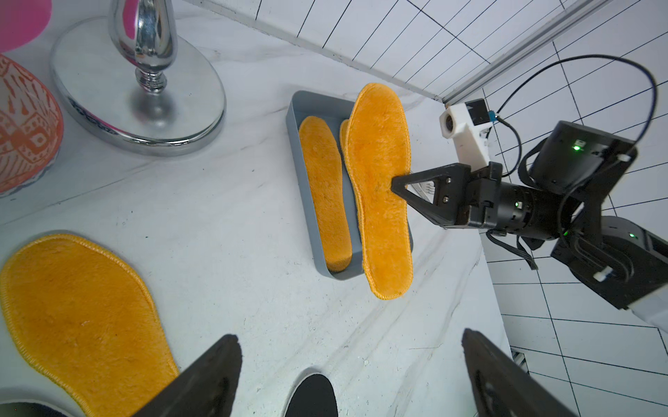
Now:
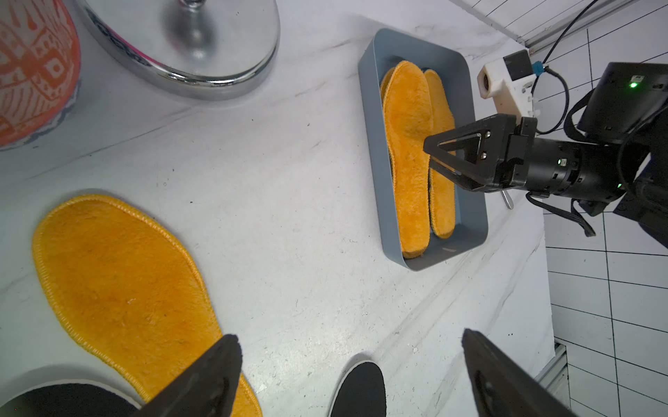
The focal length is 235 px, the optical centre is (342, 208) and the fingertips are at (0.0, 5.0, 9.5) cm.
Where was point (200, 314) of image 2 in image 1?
[150, 332]
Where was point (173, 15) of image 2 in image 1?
[138, 98]
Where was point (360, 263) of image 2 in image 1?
[305, 282]
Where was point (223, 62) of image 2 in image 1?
[179, 128]
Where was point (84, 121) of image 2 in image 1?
[57, 177]
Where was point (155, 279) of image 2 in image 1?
[109, 302]
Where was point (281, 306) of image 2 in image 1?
[230, 325]
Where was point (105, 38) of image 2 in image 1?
[82, 117]
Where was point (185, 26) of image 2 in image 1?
[148, 105]
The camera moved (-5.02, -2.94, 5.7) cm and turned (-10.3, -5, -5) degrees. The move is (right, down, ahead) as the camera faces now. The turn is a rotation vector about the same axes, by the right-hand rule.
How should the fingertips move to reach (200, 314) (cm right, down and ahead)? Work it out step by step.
Same point in image 1: (150, 332)
Lens distortion: small
With the camera's turn undone = (150, 332) rotated by (10.3, 5, 5) degrees = (186, 263)
Shift in y = 263 - 314 = -51 px
Pixels from centre = 263 - 208 = 55 px
Depth = (focal length * move down - pixels from centre * move ahead) / shift = (235 * (-2.94) - 55 * 5.7) / (-51) = (-690.9 - 313.5) / (-51) = -1004.4 / (-51) = 19.7 cm
Right of the camera ≈ -12.0 cm
Down from the camera ≈ 8.3 cm
Offset = (right, down, depth) - fingertips = (-12.0, 8.3, 19.7) - (0.0, 5.0, 9.5) = (-12.0, 3.3, 10.2) cm
Is that point where the fingertips would close? no
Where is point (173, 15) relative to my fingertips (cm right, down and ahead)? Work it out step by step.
Same point in image 1: (138, 98)
Lens distortion: small
With the camera's turn undone = (138, 98) rotated by (10.3, 5, 5) degrees = (164, 33)
Shift in y = 33 - 15 = 18 px
Pixels from centre = 33 - 208 = -175 px
Depth = (focal length * move down - pixels from centre * move ahead) / shift = (235 * (-2.94) - (-175) * 5.7) / 18 = (-690.9 - (-997.5)) / 18 = 306.6 / 18 = 17.0 cm
Right of the camera ≈ -12.3 cm
Down from the camera ≈ -13.2 cm
Offset = (right, down, depth) - fingertips = (-12.3, -13.2, 17.0) - (0.0, 5.0, 9.5) = (-12.3, -18.2, 7.5) cm
Is that point where the fingertips would close? no
